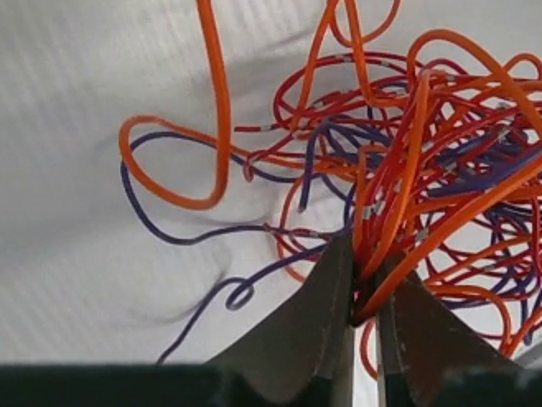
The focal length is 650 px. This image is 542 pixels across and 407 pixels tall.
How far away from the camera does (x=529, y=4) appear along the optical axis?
231 millimetres

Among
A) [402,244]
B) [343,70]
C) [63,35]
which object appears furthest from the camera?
[343,70]

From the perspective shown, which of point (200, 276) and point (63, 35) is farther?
point (200, 276)

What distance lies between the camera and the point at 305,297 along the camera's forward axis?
10.6cm

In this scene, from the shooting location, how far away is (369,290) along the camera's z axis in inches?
4.53

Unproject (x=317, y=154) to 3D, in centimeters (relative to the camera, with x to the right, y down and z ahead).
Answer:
(1.6, -1.6, 21.3)

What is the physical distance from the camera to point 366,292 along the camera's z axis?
0.12m

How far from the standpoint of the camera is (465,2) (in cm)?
22.4

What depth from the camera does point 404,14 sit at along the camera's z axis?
219mm

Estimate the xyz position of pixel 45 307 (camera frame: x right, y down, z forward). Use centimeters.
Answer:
(-6.8, 3.1, 21.1)

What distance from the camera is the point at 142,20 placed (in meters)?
0.20

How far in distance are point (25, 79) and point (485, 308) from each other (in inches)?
7.33

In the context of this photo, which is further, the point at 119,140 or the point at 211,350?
the point at 211,350

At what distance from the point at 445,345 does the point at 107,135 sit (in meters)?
0.15

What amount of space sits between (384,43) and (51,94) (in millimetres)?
107

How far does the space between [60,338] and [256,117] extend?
0.09m

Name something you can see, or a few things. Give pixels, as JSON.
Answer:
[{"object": "wad", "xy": [460, 183]}]

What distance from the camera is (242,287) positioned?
22.7 centimetres
